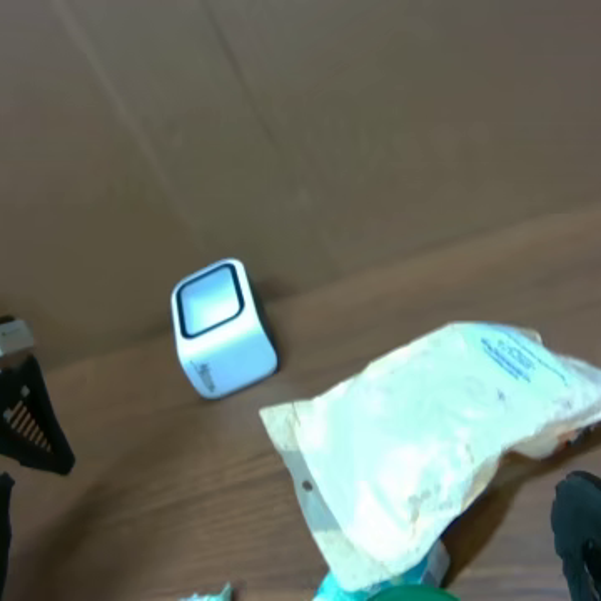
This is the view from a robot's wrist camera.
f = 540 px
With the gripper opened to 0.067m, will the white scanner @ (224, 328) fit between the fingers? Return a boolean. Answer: false
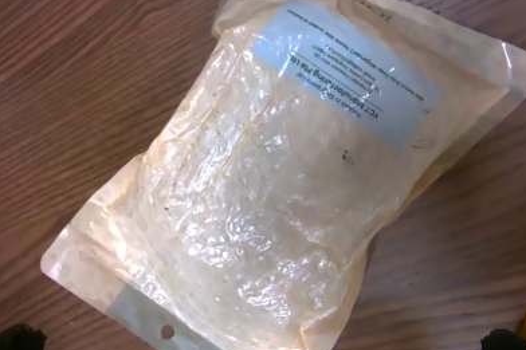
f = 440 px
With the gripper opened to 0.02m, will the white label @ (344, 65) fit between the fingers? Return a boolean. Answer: false
